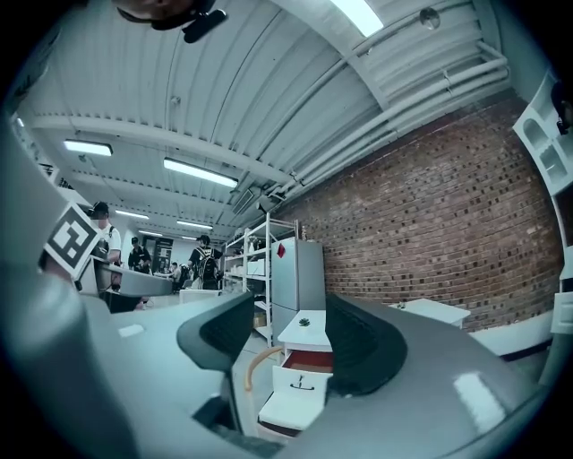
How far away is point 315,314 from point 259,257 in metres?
1.832

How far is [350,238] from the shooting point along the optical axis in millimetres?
1561

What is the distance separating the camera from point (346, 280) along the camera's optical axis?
1.494 metres

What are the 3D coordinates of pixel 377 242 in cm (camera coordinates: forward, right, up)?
(129.2, 94.8, -16.8)

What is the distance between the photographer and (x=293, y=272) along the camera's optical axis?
1436 millimetres

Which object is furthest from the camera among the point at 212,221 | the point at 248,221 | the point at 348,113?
the point at 212,221

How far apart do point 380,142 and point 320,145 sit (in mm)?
852

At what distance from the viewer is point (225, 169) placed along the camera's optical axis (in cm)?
219.6

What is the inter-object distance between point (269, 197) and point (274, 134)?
48.86 inches

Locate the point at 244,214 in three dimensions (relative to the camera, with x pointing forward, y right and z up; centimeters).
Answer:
(342.8, -115.4, 31.8)

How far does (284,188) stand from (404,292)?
2.132 meters

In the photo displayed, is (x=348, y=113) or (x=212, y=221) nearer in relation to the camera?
(x=348, y=113)

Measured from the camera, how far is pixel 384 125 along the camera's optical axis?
41.95 inches

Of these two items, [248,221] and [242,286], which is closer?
[242,286]

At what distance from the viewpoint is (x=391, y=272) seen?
1.115 meters

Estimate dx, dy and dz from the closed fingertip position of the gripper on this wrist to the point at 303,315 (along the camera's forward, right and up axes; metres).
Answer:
(0.885, 0.123, -0.673)

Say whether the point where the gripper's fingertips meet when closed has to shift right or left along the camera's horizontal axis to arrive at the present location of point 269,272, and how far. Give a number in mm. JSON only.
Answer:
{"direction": "left", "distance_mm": 264}

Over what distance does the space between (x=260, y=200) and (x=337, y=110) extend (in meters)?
2.033

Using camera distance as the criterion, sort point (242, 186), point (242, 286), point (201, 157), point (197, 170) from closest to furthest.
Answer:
point (197, 170), point (201, 157), point (242, 286), point (242, 186)

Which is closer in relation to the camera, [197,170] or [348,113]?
[348,113]

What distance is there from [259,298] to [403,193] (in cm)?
240.3

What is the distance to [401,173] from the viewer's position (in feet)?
3.739

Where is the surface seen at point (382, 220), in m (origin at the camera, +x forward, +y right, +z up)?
(1.274, 1.004, 0.062)

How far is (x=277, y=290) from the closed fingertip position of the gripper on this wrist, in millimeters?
1674

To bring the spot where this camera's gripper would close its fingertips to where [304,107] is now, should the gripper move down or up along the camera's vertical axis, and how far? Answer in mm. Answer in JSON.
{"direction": "up", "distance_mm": 1426}

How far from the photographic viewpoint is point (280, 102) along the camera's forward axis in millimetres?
1188

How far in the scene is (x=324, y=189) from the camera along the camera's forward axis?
2.020 m
